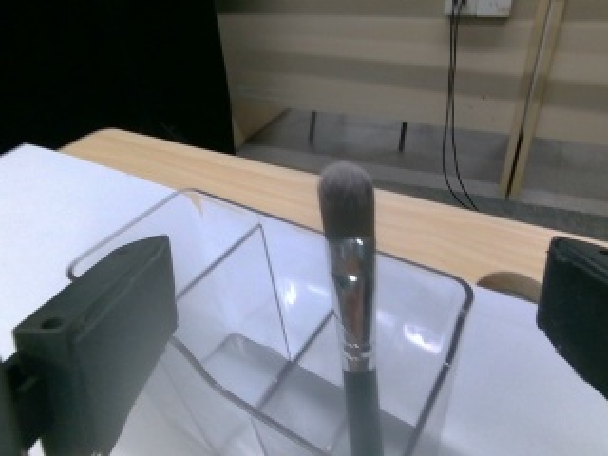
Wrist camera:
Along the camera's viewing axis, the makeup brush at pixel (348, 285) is 14 centimeters out.
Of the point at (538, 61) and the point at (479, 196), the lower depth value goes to the point at (538, 61).
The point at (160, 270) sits 8 centimeters from the camera.
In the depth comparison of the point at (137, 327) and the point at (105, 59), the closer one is the point at (137, 327).
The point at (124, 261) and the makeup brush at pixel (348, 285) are 8 centimeters apart.
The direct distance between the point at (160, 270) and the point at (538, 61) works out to 131 centimeters.
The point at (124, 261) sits 8 centimeters from the camera.
